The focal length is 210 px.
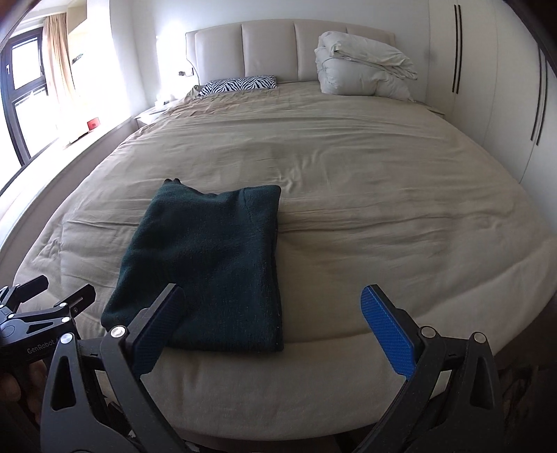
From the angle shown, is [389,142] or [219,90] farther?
[219,90]

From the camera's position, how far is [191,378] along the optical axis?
18.1 centimetres

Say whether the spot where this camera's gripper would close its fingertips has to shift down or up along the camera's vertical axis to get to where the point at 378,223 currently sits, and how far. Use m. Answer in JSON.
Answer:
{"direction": "up", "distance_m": 0.040}

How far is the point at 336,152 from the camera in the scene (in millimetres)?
531

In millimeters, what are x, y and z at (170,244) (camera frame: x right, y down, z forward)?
(-145, 27, 277)

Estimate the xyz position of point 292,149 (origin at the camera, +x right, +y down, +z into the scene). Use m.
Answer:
(0.048, -0.201, 0.547)

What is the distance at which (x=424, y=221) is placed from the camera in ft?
1.102

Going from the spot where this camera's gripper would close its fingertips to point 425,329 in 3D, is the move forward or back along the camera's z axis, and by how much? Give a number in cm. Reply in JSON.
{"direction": "back", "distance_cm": 6.7}

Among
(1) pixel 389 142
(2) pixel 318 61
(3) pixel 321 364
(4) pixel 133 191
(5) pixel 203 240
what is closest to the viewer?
(3) pixel 321 364

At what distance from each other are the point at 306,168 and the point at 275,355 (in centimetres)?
39.0

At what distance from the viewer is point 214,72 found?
1.517 metres

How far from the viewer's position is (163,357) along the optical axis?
19.6 centimetres

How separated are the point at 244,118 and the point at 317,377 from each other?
85.0 centimetres

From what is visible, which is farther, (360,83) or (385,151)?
(360,83)

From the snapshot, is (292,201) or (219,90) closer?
(292,201)

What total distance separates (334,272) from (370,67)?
1.335 meters

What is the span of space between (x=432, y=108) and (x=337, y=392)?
2.265 m

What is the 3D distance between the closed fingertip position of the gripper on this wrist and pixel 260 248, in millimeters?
132

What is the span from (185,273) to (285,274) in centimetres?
13.1

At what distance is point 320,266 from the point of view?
0.944 ft

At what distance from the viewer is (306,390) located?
0.173 m

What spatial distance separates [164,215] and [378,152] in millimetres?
546

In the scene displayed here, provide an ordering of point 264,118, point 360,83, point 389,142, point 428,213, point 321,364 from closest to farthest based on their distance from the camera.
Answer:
point 321,364 → point 428,213 → point 389,142 → point 264,118 → point 360,83

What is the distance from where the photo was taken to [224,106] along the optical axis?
1001 millimetres

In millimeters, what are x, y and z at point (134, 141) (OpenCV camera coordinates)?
(-611, -367, 746)

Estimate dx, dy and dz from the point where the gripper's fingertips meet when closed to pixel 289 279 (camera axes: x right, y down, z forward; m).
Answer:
(0.019, 0.035, 0.144)

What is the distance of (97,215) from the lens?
1.266 feet
